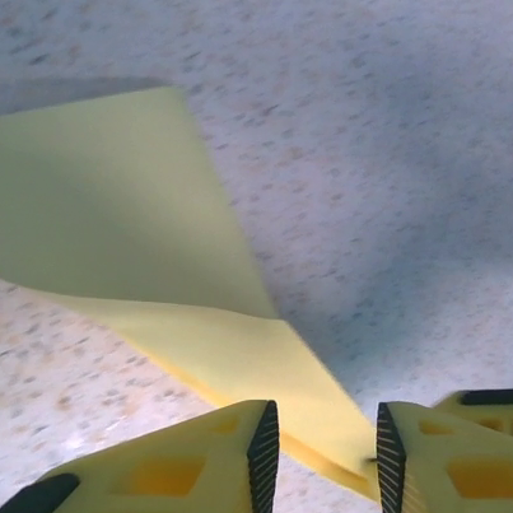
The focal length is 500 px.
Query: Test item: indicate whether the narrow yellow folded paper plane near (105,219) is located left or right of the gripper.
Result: left
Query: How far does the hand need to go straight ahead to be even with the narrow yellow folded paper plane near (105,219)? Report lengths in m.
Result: 0.07
